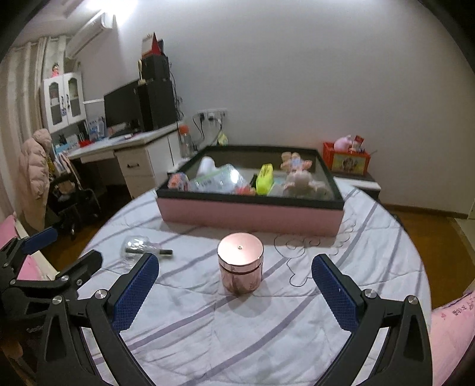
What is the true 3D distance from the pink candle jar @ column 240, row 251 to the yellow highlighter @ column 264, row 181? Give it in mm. 136 mm
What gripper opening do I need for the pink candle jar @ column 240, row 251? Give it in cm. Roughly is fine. 4 cm
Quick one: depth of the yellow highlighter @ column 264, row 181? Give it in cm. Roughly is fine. 27 cm
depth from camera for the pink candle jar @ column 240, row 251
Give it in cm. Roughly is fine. 17 cm
